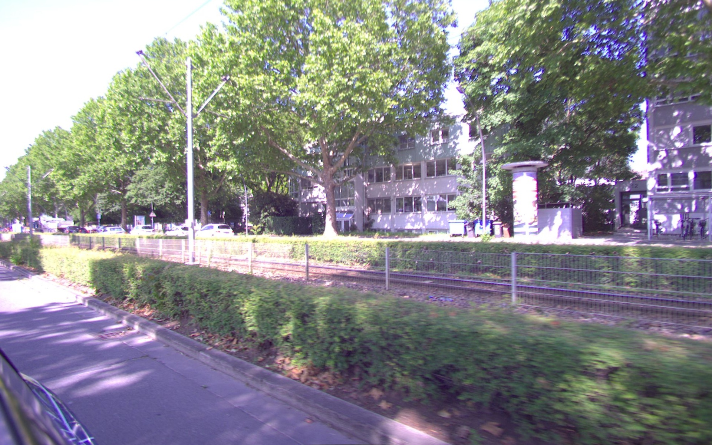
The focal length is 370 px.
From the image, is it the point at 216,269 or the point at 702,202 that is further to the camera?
the point at 702,202

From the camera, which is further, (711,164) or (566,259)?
(711,164)

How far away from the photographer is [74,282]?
9080 mm

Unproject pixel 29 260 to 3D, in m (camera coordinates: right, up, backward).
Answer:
(-11.22, -1.34, -12.94)

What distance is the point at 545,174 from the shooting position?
22763mm

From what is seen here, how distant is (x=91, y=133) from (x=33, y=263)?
5645 centimetres

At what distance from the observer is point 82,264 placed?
8.28 meters

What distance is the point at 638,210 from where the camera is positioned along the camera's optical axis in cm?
3417

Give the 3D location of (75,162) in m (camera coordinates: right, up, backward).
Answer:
(-40.98, 8.48, -55.08)

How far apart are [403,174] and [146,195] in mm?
38571

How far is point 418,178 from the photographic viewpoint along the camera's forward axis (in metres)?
37.3

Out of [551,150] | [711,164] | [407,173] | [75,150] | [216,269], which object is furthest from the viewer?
[75,150]

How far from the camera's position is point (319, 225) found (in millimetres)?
35686

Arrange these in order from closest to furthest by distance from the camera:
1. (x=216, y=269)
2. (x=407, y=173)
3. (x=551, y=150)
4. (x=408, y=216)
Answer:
(x=216, y=269)
(x=551, y=150)
(x=408, y=216)
(x=407, y=173)

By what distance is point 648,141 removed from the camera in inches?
996

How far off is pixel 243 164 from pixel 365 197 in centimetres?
1438

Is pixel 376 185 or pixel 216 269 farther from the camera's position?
pixel 376 185

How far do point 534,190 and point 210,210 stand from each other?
44668 mm

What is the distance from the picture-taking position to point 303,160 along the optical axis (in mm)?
34759

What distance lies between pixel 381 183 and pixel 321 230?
9020 mm

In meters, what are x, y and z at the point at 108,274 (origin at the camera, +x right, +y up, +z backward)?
(-4.63, -0.99, -7.07)

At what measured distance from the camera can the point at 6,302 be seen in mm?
7523

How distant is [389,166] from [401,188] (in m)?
2.66
